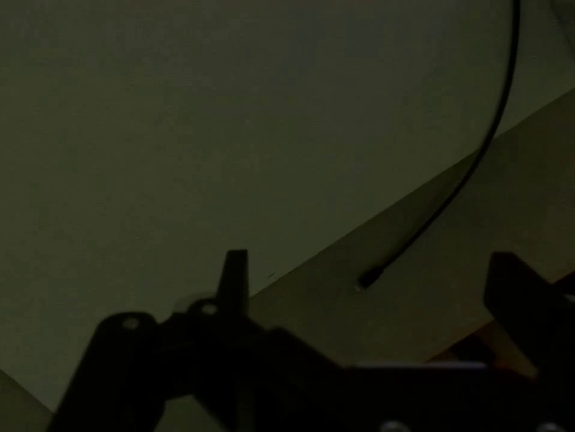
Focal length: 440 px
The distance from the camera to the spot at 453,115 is 31.7 cm.
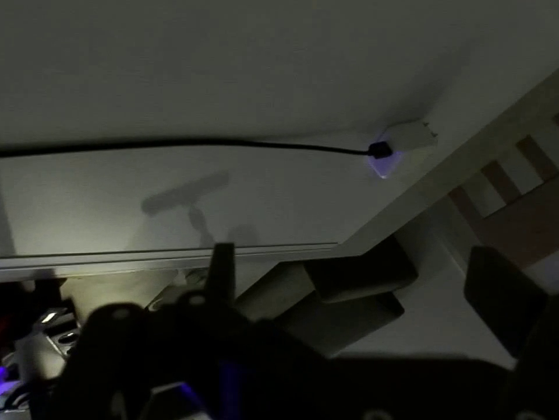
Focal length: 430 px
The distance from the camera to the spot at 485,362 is 9.6 cm.
